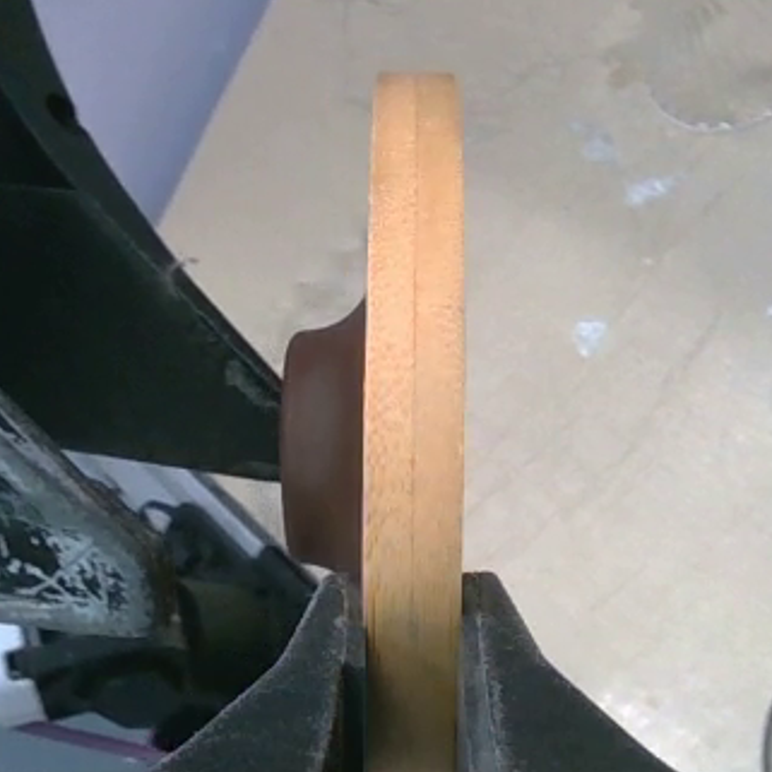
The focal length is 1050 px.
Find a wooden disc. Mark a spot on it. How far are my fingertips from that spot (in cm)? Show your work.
Where the fingertips would meet: pixel (414, 592), depth ≈ 15.0 cm
Wooden disc: pixel (417, 107), depth ≈ 13.2 cm
Ahead = object depth − fingertip depth = 13.2 − 15.0 = -1.8 cm
Right of the fingertips ≈ 0.1 cm
Down from the fingertips ≈ -6.3 cm
Total distance = √(ahead² + right² + down²) = √((-1.8)² + 0.1² + (-6.3)²) = 6.6 cm
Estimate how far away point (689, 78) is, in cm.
46.9
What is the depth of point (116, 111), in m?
0.66
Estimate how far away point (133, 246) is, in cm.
18.2
